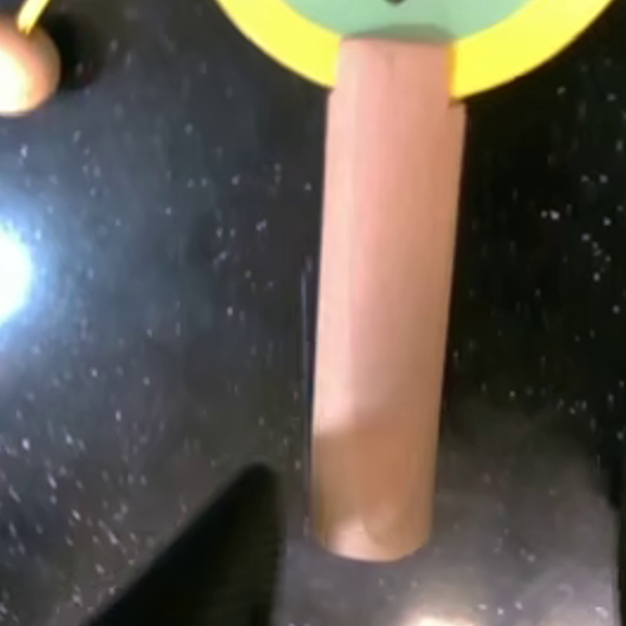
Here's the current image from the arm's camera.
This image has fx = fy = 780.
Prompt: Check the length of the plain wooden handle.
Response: 5.6 cm

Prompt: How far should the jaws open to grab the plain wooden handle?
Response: 1.4 cm

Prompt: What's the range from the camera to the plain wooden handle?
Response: 7.8 cm

